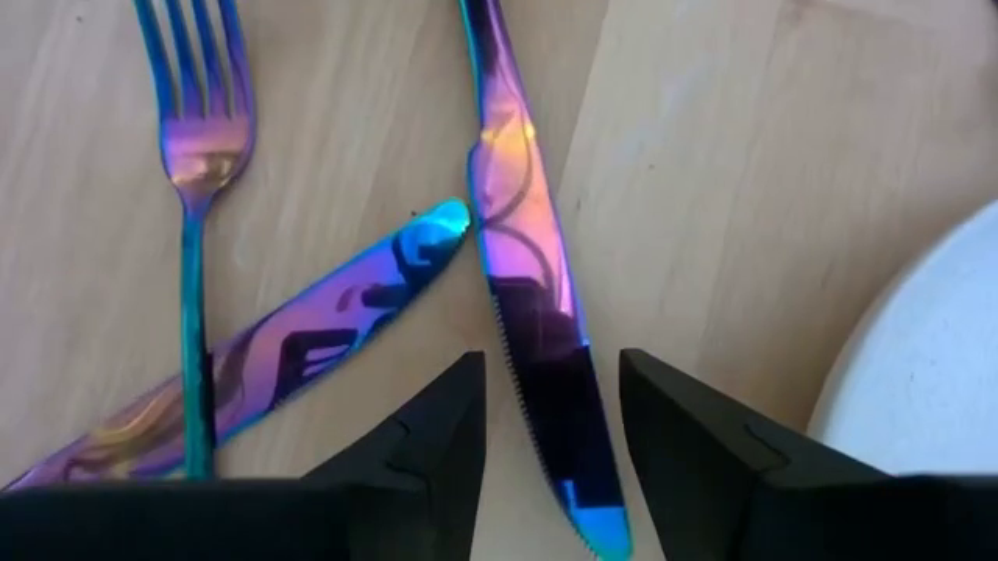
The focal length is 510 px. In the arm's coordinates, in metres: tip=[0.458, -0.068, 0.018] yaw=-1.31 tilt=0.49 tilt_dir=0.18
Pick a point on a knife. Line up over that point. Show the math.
Knife: at (530, 312)
Going straight down, the gripper lands at: (545, 367)
Offset right in the picture: about -0.004 m
Offset up in the picture: about 0.013 m
Picture right, in the arm's axes = (cos(yaw), sin(yaw)) = (cos(-1.31), sin(-1.31)) = (0.258, -0.966)
Picture up, in the arm's axes = (-sin(yaw), cos(yaw)) = (0.966, 0.258)
Move = offset right * picture right + offset up * picture up = -0.004 * (0.258, -0.966) + 0.013 * (0.966, 0.258) = (0.012, 0.007) m
Goal = tip + move = (0.458, -0.068) + (0.012, 0.007) = (0.470, -0.061) m
Distance to move = sqrt(0.012^2 + 0.007^2) = 0.014 m
Already lined up (within 0.02 m)? 0.014 < 0.02, so yes
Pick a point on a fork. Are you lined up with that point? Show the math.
Fork: at (197, 172)
Going straight down, the gripper lands at: (545, 367)
Offset right in the picture: about -0.087 m
Offset up in the picture: about 0.049 m
Picture right, in the arm's axes = (cos(yaw), sin(yaw)) = (cos(-1.31), sin(-1.31)) = (0.258, -0.966)
Picture up, in the arm's axes = (-sin(yaw), cos(yaw)) = (0.966, 0.258)
Move = offset right * picture right + offset up * picture up = -0.087 * (0.258, -0.966) + 0.049 * (0.966, 0.258) = (0.025, 0.097) m
Goal = tip + move = (0.458, -0.068) + (0.025, 0.097) = (0.483, 0.029) m
Distance to move = sqrt(0.025^2 + 0.097^2) = 0.100 m
Lined up (within 0.02 m)? 0.100 >= 0.02, so no
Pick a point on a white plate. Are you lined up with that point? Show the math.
White plate: at (920, 359)
Going straight down, the gripper lands at: (545, 367)
Offset right in the picture: about 0.096 m
Offset up in the picture: about 0.001 m
Picture right, in the arm's axes = (cos(yaw), sin(yaw)) = (cos(-1.31), sin(-1.31)) = (0.258, -0.966)
Picture up, in the arm's axes = (-sin(yaw), cos(yaw)) = (0.966, 0.258)
Move = offset right * picture right + offset up * picture up = 0.096 * (0.258, -0.966) + 0.001 * (0.966, 0.258) = (0.026, -0.092) m
Goal = tip + move = (0.458, -0.068) + (0.026, -0.092) = (0.484, -0.160) m
Distance to move = sqrt(0.026^2 + (-0.092)^2) = 0.096 m
Lined up (within 0.02 m)? 0.096 >= 0.02, so no
